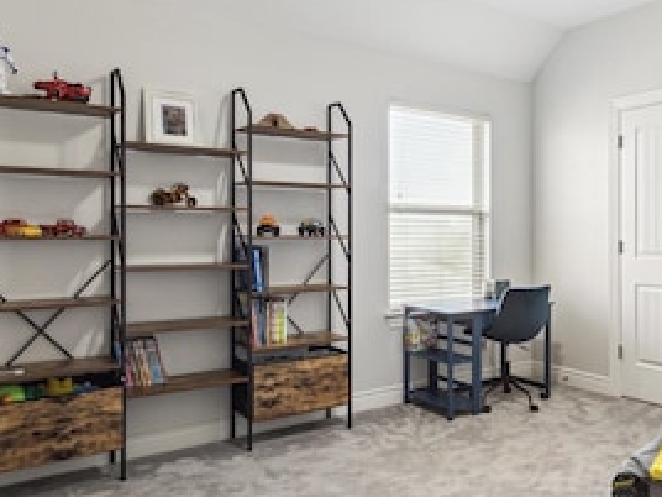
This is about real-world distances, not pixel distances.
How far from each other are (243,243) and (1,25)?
156 centimetres

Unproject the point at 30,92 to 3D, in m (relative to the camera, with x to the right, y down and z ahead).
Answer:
(-1.41, -0.78, 3.85)

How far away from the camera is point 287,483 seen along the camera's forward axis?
3539mm

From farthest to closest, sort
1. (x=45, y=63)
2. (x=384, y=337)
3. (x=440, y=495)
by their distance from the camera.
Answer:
(x=384, y=337) > (x=45, y=63) > (x=440, y=495)

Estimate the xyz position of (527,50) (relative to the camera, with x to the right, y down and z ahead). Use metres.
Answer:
(1.55, -1.57, 5.10)

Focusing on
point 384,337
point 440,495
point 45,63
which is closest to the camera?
point 440,495

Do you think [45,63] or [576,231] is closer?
[45,63]

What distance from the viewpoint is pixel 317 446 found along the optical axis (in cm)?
408

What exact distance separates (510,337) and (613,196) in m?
1.35

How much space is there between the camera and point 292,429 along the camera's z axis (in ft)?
14.5

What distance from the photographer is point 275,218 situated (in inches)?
177

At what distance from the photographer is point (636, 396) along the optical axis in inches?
178

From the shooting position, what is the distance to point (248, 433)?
13.4 ft

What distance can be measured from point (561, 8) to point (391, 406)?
308 centimetres

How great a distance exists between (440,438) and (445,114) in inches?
94.6

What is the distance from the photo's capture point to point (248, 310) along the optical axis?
412cm

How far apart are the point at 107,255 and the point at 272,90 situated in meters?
1.36

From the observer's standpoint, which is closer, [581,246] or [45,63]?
[45,63]

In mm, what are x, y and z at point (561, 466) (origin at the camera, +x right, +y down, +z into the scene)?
(1226, 1160, 3417)

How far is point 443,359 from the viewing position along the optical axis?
15.2 ft

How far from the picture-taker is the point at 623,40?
454 cm

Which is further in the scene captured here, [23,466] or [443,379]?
[443,379]

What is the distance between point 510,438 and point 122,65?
3.02 metres
